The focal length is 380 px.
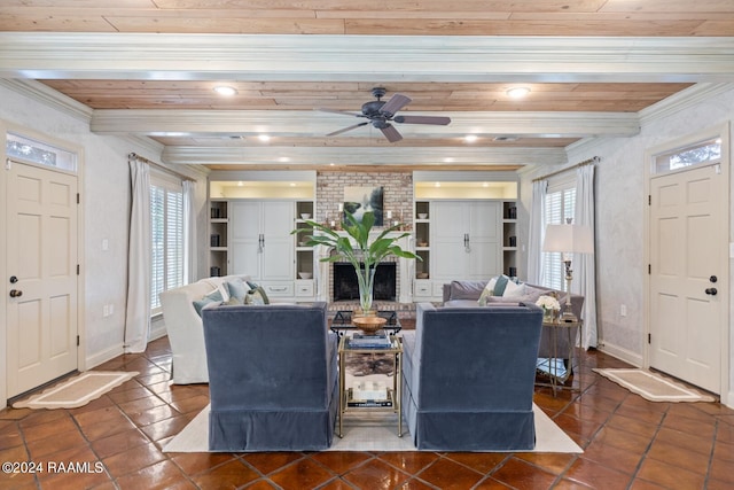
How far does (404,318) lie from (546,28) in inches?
198

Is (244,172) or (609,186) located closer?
(609,186)

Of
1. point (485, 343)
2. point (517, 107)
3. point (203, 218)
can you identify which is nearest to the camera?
point (485, 343)

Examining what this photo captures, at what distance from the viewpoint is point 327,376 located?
2398mm

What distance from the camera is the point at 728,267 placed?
124 inches

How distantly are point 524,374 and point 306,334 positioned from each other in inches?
54.2

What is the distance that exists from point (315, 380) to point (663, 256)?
3730 mm

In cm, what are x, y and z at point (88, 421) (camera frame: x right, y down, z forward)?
(-207, 131, 281)

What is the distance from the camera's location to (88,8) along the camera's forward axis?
223 cm

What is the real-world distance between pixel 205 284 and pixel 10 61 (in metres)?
2.48

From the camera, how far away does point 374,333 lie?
357cm

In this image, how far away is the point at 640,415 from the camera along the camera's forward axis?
9.52 ft

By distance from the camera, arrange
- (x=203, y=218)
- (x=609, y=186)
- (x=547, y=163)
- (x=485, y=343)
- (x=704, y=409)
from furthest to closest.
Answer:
1. (x=203, y=218)
2. (x=547, y=163)
3. (x=609, y=186)
4. (x=704, y=409)
5. (x=485, y=343)

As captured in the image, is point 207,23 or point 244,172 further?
point 244,172

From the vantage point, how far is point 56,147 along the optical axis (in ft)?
11.9

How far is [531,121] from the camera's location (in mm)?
4121

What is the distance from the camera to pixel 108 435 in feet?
8.61

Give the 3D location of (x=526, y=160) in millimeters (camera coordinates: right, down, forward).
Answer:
(2372, -1258, 5609)

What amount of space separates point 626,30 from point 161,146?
553 cm

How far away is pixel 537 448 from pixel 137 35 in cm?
378

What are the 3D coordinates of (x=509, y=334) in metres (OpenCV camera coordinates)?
(0.87, 0.54, 2.30)

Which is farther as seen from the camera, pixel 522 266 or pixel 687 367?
pixel 522 266

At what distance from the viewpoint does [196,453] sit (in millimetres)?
2393
